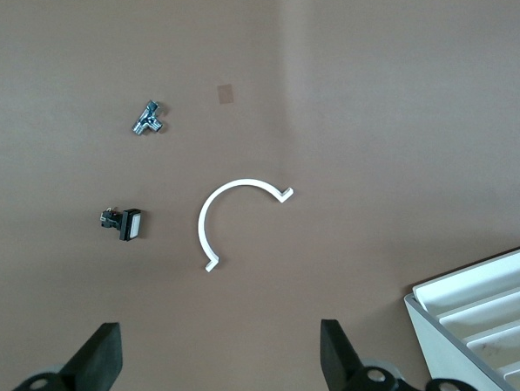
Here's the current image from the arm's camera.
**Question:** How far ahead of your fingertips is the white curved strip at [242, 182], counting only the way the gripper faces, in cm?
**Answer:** 41.1cm

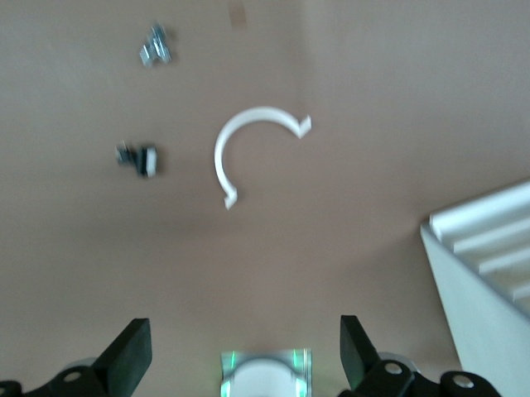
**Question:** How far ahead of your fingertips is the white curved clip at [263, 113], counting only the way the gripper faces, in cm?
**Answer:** 37.2cm

